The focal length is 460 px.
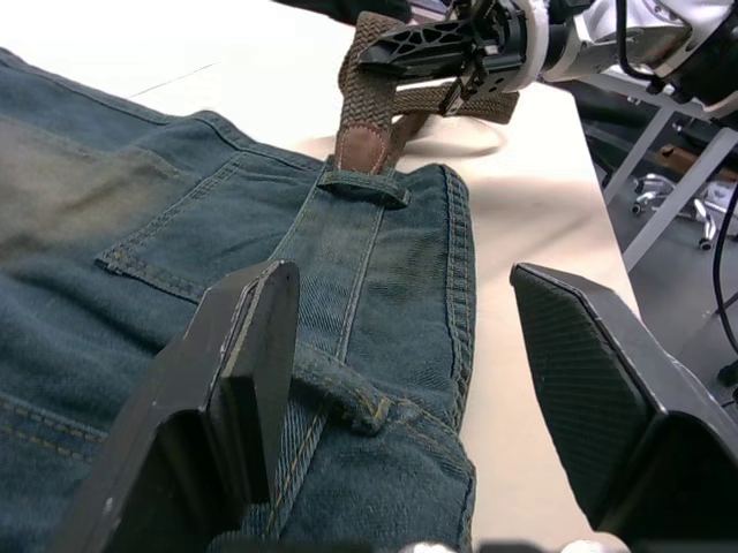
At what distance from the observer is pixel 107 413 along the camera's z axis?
143 millimetres

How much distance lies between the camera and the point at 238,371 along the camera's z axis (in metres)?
0.060

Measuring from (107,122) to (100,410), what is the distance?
0.765 ft

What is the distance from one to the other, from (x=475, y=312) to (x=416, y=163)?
179 mm

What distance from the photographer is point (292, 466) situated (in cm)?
13.2

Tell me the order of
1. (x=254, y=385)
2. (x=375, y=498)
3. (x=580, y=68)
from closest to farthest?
(x=254, y=385)
(x=375, y=498)
(x=580, y=68)

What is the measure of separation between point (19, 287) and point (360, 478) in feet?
0.503

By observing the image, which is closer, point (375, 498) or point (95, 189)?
point (375, 498)

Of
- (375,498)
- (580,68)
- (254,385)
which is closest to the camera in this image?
(254,385)

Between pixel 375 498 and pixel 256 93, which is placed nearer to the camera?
pixel 375 498

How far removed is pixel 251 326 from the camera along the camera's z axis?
67mm

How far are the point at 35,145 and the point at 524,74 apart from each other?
30.3 centimetres

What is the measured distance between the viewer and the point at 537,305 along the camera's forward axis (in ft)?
0.284

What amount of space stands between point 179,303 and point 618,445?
0.567ft

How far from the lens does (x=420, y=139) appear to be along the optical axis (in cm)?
39.8

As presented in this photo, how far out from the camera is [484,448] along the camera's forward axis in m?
0.175

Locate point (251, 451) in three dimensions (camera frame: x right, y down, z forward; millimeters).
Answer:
(-16, 25, 64)

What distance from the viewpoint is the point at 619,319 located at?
70mm

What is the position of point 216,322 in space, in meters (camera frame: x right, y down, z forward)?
(-0.022, 0.007, 0.068)

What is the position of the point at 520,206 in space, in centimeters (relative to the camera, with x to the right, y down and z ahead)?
(11.4, -4.9, 33.6)

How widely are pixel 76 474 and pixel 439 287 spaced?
0.531ft

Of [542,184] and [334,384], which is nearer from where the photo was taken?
[334,384]

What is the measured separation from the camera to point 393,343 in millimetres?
190
